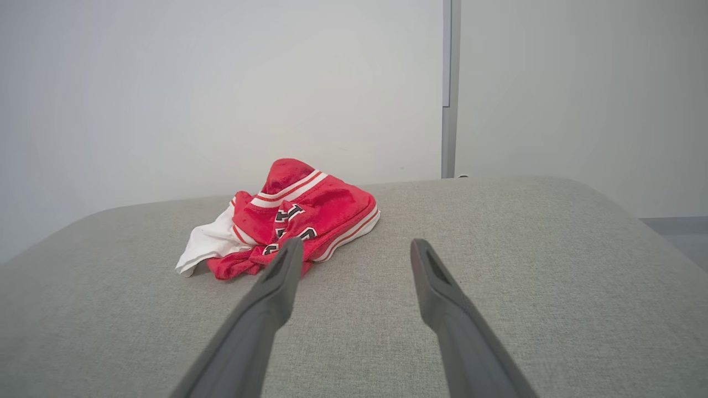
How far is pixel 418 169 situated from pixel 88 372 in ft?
2.17

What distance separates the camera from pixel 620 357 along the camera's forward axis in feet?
0.61

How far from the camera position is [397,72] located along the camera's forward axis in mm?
599

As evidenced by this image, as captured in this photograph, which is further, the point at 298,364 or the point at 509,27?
the point at 509,27

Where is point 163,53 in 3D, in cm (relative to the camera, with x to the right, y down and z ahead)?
(-44.3, -34.0, 62.9)

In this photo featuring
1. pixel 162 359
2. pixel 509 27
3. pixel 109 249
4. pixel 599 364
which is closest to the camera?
pixel 599 364

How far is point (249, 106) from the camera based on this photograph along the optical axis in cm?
66.6

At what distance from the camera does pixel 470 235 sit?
0.32 m

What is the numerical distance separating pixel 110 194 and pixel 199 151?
36.9 centimetres

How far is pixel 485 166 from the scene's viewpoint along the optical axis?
0.71 meters

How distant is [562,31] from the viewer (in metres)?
0.56

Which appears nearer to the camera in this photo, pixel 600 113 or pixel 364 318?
pixel 364 318

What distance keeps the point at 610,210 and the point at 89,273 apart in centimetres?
71.9

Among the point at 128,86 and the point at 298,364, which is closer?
the point at 298,364

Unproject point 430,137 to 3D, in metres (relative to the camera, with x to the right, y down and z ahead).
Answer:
(0.189, -0.145, 0.657)

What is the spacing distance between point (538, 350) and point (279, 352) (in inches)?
7.99

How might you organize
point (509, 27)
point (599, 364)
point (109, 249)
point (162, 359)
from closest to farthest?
point (599, 364) → point (162, 359) → point (109, 249) → point (509, 27)

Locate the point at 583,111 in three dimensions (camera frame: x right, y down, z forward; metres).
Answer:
(0.545, -0.202, 0.622)

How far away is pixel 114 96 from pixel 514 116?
100.5 centimetres

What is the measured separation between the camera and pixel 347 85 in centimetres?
62.2

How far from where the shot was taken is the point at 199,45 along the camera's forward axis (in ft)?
2.02

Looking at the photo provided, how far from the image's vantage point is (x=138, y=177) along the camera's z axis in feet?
2.58

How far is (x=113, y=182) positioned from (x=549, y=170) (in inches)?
48.59
